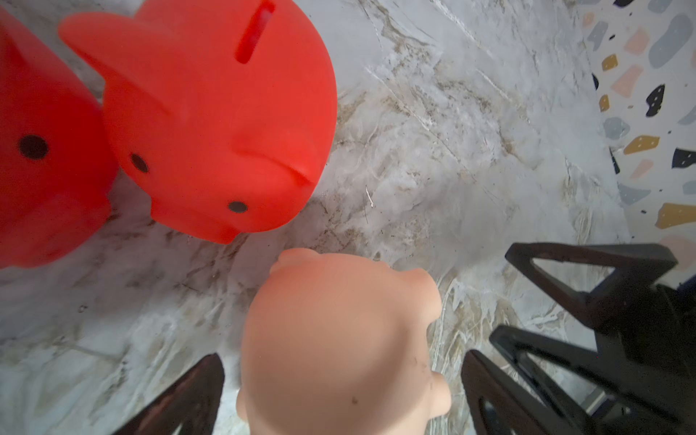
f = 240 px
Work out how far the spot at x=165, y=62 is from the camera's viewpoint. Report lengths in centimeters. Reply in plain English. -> Along the camera's viewing axis, the spot at x=165, y=62 is 7.8 cm out.
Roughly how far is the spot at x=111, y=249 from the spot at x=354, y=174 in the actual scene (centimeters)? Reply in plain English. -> distance from the spot at x=111, y=249 to the spot at x=354, y=174 is roughly 17.5 cm
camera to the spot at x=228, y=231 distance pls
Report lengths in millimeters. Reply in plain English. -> In camera coordinates, the spot at x=228, y=231 has a depth of 121 mm.
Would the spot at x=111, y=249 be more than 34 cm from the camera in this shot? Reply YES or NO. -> NO
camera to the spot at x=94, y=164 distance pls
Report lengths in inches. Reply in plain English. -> The spot at x=94, y=164 is at a depth of 4.1 in.
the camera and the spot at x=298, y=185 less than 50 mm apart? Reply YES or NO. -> NO
